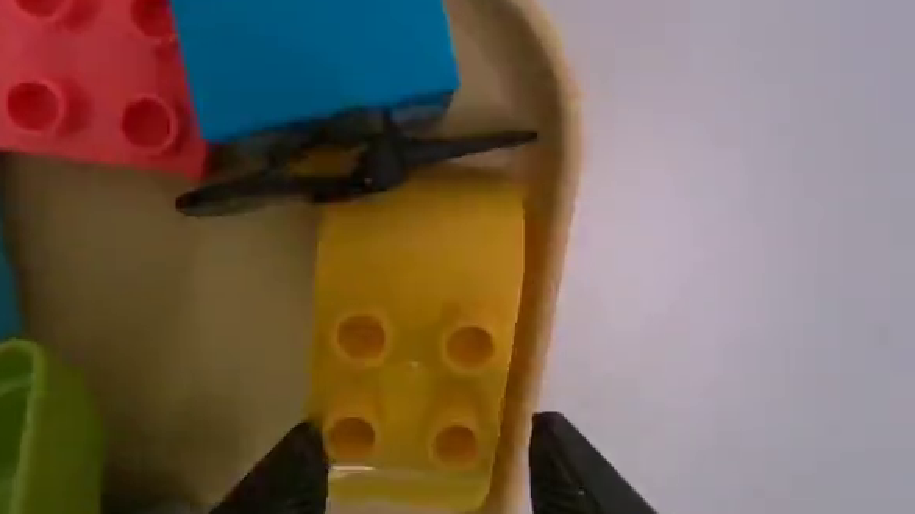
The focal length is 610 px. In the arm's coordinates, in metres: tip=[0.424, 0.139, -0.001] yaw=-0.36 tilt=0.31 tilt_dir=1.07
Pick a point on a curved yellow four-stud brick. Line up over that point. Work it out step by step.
Curved yellow four-stud brick: at (419, 319)
Where the gripper would land: (431, 449)
Gap right in the picture: about -0.002 m
Gap up in the picture: about 0.022 m
Picture right, in the arm's axes = (cos(yaw), sin(yaw)) = (cos(-0.36), sin(-0.36)) = (0.936, -0.352)
Picture up, in the arm's axes = (-sin(yaw), cos(yaw)) = (0.352, 0.936)
Move = gap right * picture right + gap up * picture up = -0.002 * (0.936, -0.352) + 0.022 * (0.352, 0.936) = (0.006, 0.021) m
Target = tip + move = (0.424, 0.139) + (0.006, 0.021) = (0.430, 0.160) m
Length of the move = sqrt(0.006^2 + 0.021^2) = 0.022 m
Already lined up (within 0.02 m)? 0.022 >= 0.02, so no
